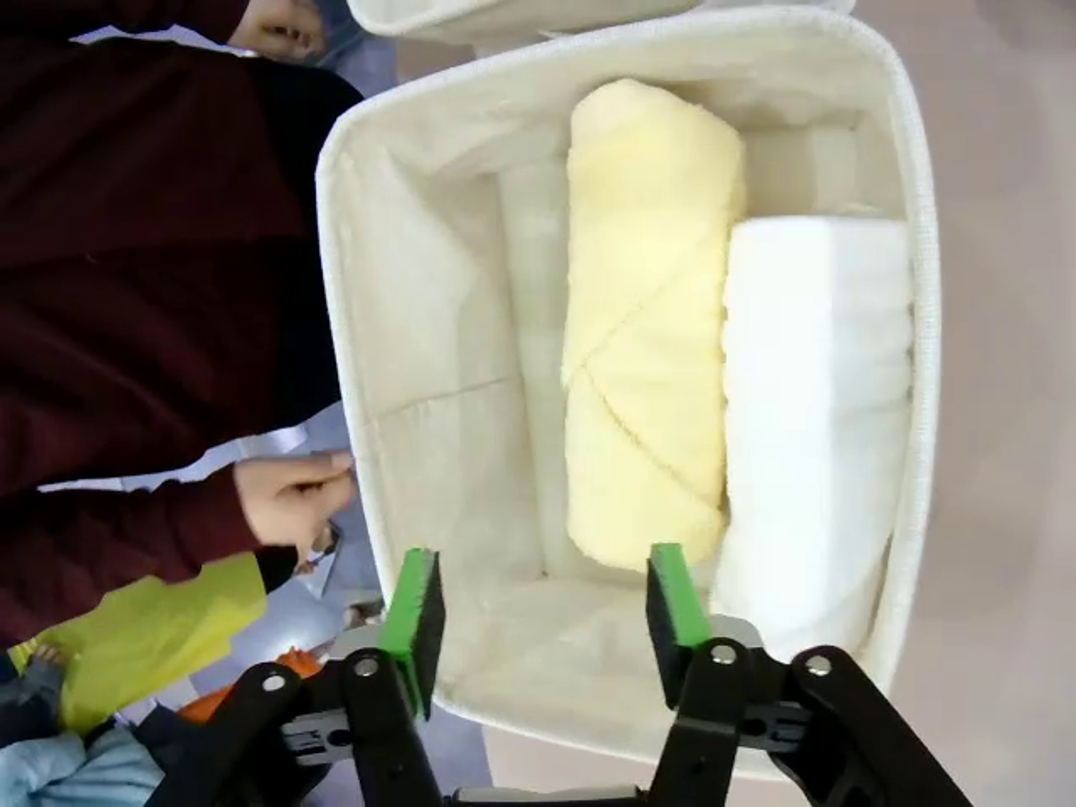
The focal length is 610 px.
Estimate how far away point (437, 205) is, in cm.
28.6
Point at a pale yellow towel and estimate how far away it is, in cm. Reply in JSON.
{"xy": [648, 321], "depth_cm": 25.2}
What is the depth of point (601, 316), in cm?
26.2
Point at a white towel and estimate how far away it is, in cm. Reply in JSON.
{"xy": [814, 404], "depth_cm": 21.0}
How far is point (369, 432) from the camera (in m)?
0.24
